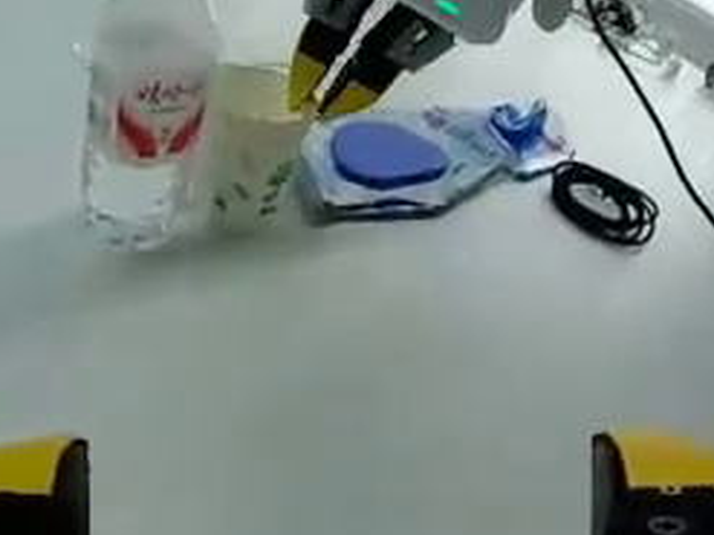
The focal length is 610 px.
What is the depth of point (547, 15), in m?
0.225
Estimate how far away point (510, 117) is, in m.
0.657
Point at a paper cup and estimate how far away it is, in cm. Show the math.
Location: (255, 137)
Edges: (252, 226), (263, 67)
Apparent size = √((263 - 252)² + (226 - 67)²) = 159 px
Real size ≈ 9.2 cm
Distance from the camera = focal length · real size / apparent size = 610 · 9.2 / 159 = 35.3 cm
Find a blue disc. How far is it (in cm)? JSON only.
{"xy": [377, 154], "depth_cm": 46.9}
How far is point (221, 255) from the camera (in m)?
0.337
